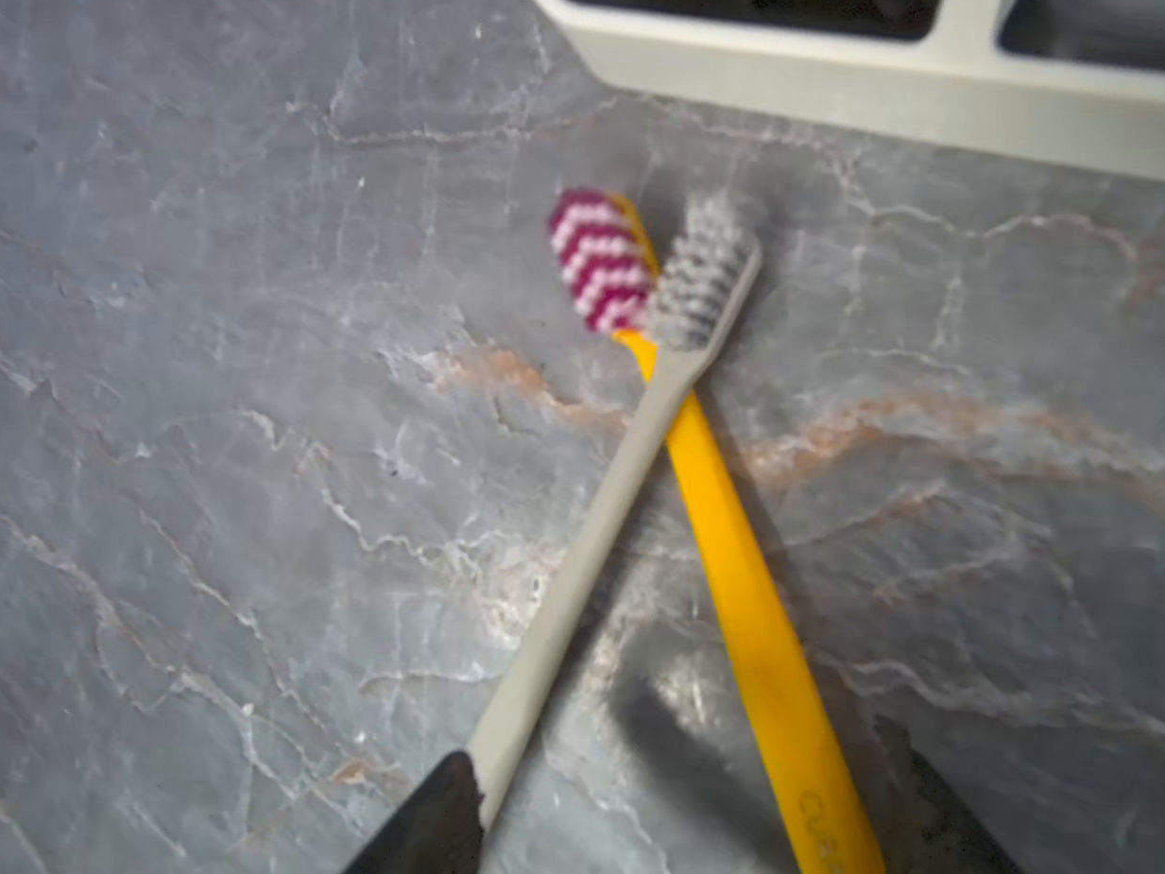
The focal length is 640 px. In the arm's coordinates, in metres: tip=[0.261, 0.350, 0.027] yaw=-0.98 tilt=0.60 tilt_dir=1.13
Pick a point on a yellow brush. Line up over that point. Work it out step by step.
Yellow brush: at (799, 748)
Going straight down, the gripper lands at: (709, 750)
Offset right in the image ≈ 0.016 m
Offset up in the image ≈ 0.005 m
Image right, in the arm's axes = (cos(yaw), sin(yaw)) = (cos(-0.98), sin(-0.98)) = (0.557, -0.830)
Image up, in the arm's axes = (-sin(yaw), cos(yaw)) = (0.830, 0.557)
Move = offset right × image right + offset up × image up = 0.016 × (0.557, -0.830) + 0.005 × (0.830, 0.557) = (0.013, -0.010) m
New position = tip + move = (0.261, 0.350) + (0.013, -0.010) = (0.274, 0.340) m
Length of the move = √(0.013² + (-0.010)²) = 0.016 m
Already lined up (within 0.02 m)? 0.016 < 0.02, so yes
